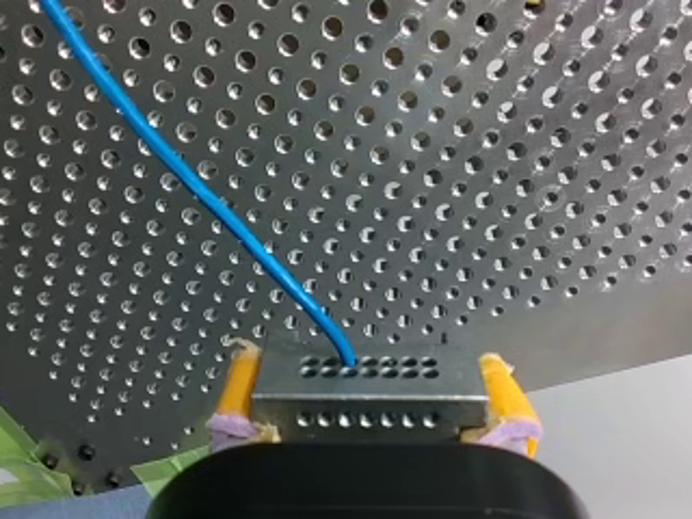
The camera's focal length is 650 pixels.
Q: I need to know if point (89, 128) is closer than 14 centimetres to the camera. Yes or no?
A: no
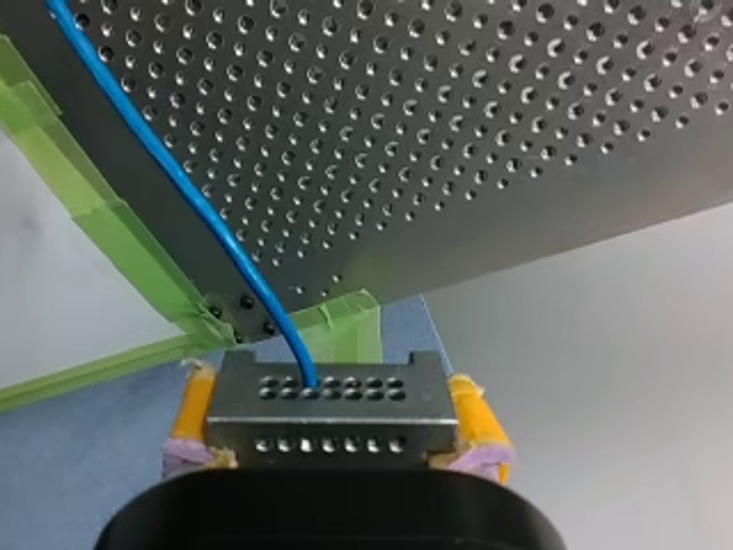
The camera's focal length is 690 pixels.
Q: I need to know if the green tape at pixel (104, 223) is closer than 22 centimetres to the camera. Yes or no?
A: no
